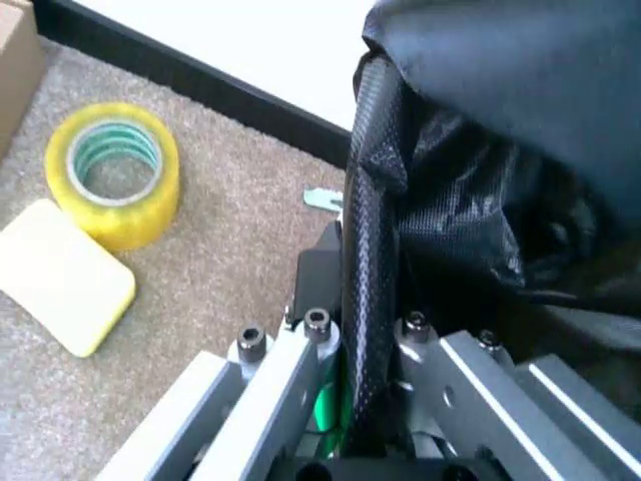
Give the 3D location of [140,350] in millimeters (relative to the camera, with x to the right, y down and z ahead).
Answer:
(-174, 79, 313)

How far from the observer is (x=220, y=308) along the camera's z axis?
0.356 m

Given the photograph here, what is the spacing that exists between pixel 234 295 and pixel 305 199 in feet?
0.467

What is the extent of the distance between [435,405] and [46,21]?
0.528 meters

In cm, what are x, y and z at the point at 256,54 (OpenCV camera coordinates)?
(-7.6, -17.1, 39.2)

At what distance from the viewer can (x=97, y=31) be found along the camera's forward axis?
392 millimetres

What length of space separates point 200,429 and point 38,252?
31.6 cm

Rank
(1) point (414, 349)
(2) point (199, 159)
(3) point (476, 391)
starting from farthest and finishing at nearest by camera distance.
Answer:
1. (2) point (199, 159)
2. (1) point (414, 349)
3. (3) point (476, 391)

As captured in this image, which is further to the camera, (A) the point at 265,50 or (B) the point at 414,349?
(A) the point at 265,50

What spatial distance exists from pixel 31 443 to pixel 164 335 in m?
0.114

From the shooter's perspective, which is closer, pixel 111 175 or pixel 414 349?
pixel 414 349

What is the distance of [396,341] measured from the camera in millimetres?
92

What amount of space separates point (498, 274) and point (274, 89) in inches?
14.30

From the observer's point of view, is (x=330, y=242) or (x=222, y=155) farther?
(x=222, y=155)

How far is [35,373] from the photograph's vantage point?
27.7 centimetres

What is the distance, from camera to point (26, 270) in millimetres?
281

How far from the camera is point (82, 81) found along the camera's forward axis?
39.7cm

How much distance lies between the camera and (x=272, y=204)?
428 millimetres

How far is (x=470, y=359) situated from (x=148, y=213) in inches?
13.05

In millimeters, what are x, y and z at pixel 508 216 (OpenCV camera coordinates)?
(69, -7, 117)

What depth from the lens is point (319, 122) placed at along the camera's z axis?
0.444 metres

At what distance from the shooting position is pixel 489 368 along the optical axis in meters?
0.073

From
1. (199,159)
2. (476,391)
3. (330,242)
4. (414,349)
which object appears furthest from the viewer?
(199,159)
